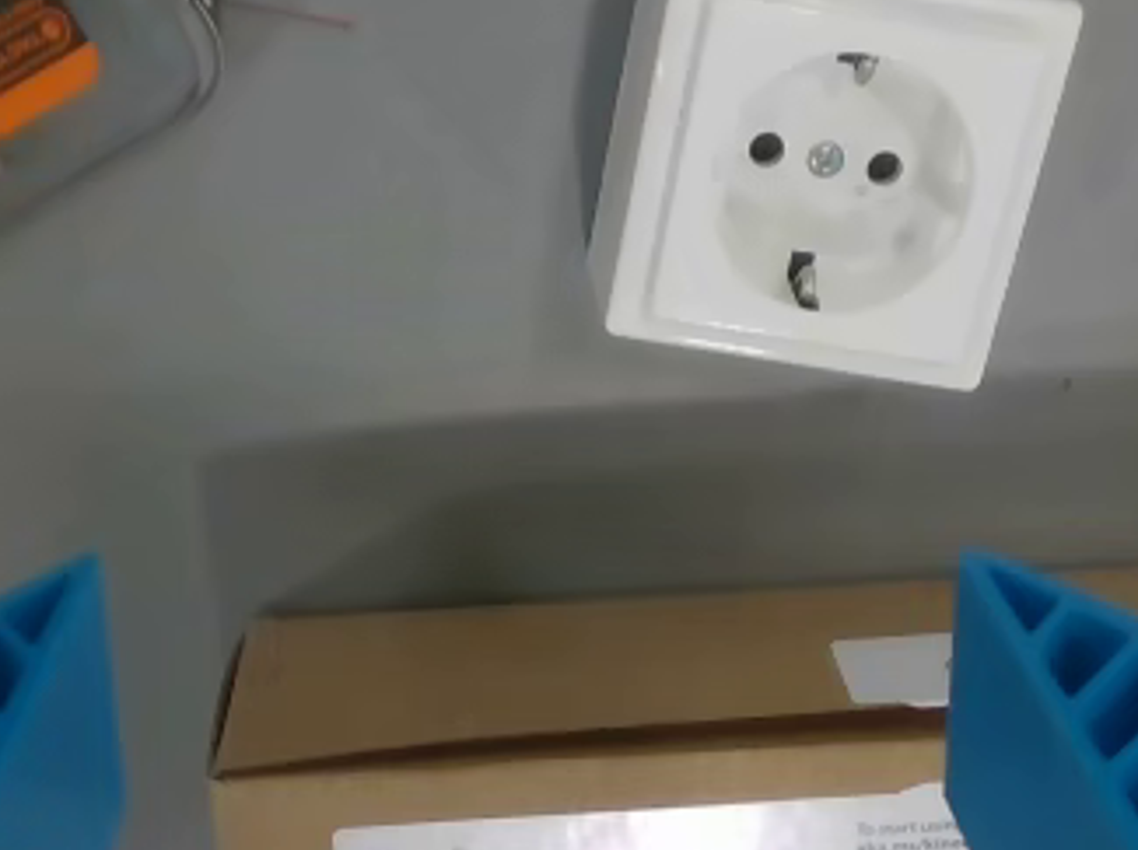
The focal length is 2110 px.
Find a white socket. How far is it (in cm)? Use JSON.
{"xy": [842, 92], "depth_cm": 32.6}
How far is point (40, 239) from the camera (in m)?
0.373
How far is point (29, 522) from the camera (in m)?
0.396
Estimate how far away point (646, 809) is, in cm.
35.1
